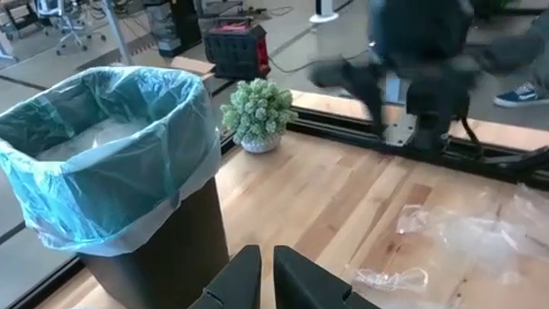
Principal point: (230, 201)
Q: If the camera's axes are x right, y down, z forward, what are the coordinates of the small green plant relative to the camera, in metres?
A: (0.052, -0.163, 0.676)
